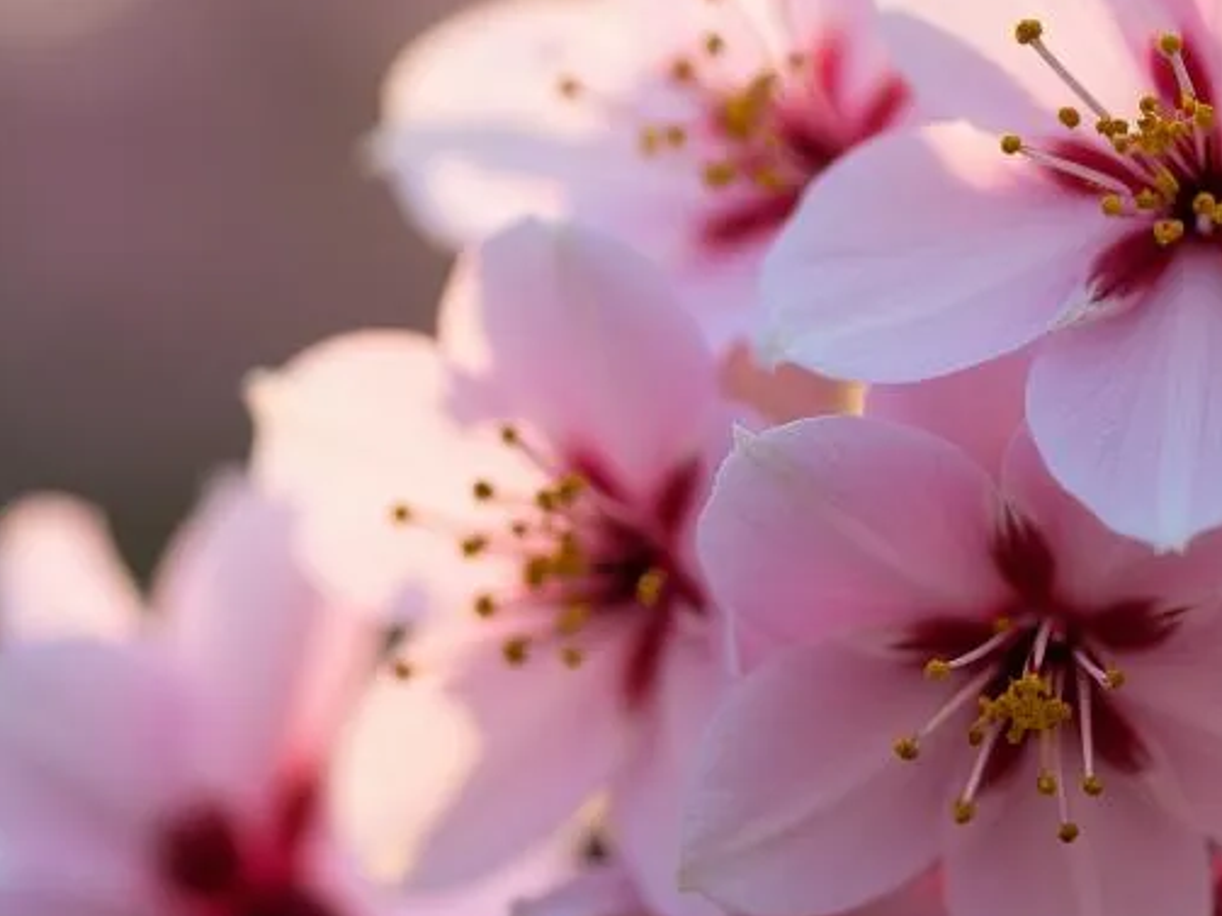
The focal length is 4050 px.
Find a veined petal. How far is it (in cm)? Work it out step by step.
Location: (924, 258)
Opposite edges: (761, 307), (1096, 207)
Size in pixels = √((1096 - 761)² + (307 - 207)²) = 350 px
True size ≈ 1.5 cm
Depth = focal length × true size / size in pixels = 4050 × 1.5 / 350 = 17.4 cm
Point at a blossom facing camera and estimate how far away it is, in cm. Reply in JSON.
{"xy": [1150, 161], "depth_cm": 18.3}
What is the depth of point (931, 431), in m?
0.179
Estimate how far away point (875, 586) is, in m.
0.180
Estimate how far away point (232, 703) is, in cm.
22.8
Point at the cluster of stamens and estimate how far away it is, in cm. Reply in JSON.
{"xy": [1167, 144], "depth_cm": 18.4}
